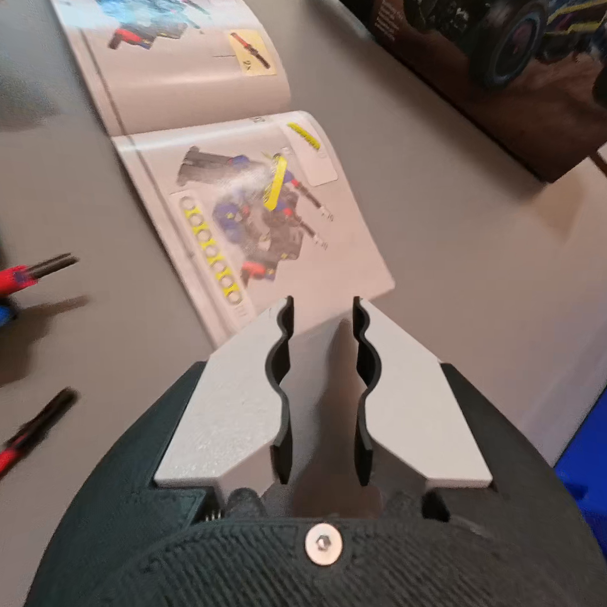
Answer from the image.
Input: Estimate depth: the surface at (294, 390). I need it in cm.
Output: Around 14.4cm.
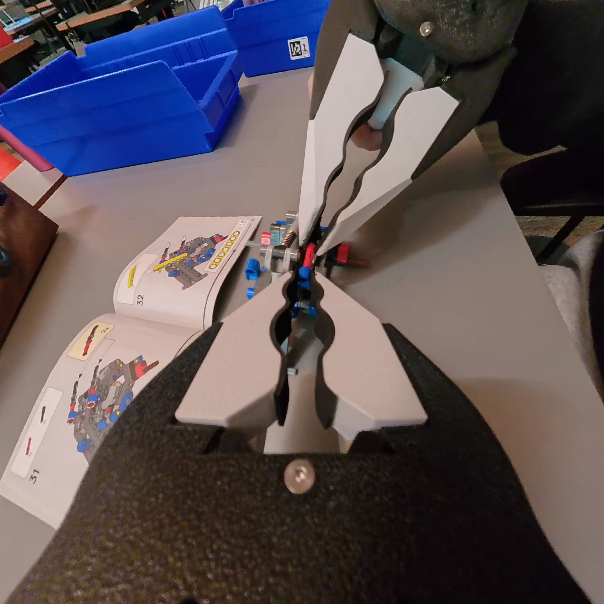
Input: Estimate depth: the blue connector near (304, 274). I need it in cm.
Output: Around 14.5cm.
